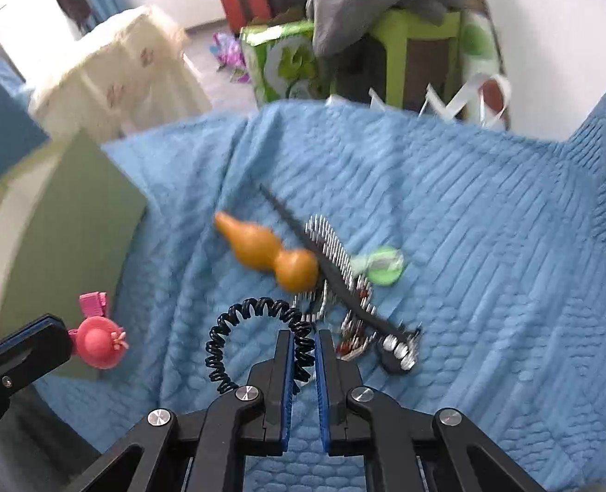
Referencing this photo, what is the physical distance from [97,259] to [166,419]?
183 millimetres

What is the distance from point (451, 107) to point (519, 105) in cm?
17.9

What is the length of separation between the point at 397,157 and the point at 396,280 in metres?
0.113

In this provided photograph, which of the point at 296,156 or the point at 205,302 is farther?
the point at 296,156

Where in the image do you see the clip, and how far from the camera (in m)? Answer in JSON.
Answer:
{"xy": [98, 342], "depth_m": 0.093}

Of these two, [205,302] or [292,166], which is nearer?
[205,302]

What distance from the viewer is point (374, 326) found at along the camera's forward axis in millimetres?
163

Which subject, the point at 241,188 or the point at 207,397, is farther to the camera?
the point at 241,188

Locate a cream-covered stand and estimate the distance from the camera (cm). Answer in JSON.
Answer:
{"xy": [119, 77], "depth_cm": 46.2}

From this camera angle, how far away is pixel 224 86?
110.3 cm

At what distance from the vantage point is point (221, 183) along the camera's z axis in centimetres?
24.0

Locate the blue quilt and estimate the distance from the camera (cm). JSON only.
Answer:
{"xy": [489, 258], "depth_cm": 18.7}

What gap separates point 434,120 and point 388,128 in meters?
0.061

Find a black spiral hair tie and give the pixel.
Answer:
(252, 315)

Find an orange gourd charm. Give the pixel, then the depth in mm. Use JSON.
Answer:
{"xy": [271, 252], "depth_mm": 181}

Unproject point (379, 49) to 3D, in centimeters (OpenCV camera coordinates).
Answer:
(16.2, -42.3, 48.7)

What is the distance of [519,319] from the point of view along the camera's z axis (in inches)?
6.31

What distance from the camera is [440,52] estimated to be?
1.591 feet

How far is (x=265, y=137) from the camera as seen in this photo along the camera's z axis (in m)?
0.249

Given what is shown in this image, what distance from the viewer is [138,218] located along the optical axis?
23.6 centimetres

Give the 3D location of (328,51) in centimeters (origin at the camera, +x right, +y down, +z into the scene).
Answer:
(5.5, -42.7, 51.6)

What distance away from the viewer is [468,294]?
177 millimetres

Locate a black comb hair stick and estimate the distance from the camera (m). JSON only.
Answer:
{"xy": [331, 267], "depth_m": 0.182}
